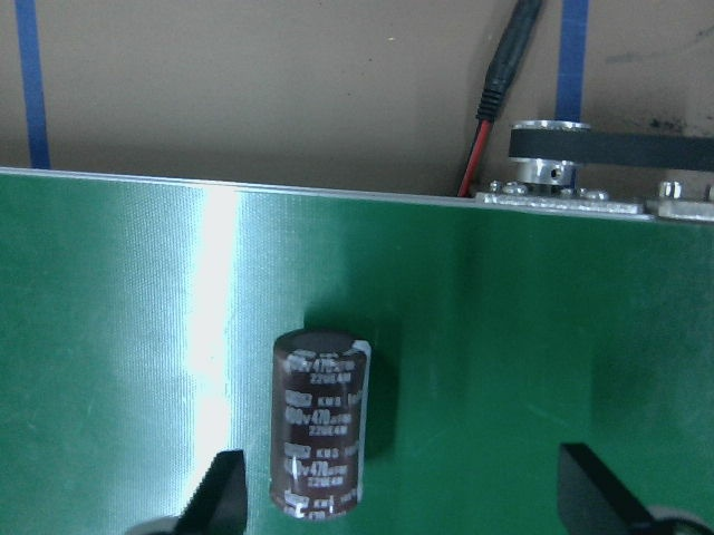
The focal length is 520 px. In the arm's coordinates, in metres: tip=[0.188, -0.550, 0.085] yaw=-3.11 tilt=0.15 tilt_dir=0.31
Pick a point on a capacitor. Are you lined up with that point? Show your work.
Capacitor: at (320, 421)
Going straight down, the gripper lands at: (402, 431)
Offset right in the image ~ -0.023 m
Offset up in the image ~ 0.014 m
Image right, in the arm's axes = (cos(yaw), sin(yaw)) = (cos(-3.11), sin(-3.11)) = (-1.000, -0.032)
Image up, in the arm's axes = (-sin(yaw), cos(yaw)) = (0.032, -1.000)
Move = offset right * image right + offset up * image up = -0.023 * (-1.000, -0.032) + 0.014 * (0.032, -1.000) = (0.023, -0.013) m
Goal = tip + move = (0.188, -0.550) + (0.023, -0.013) = (0.211, -0.563) m
Distance to move = sqrt(0.023**2 + (-0.013)**2) = 0.026 m
Lined up (within 0.02 m)? 0.026 >= 0.02, so no
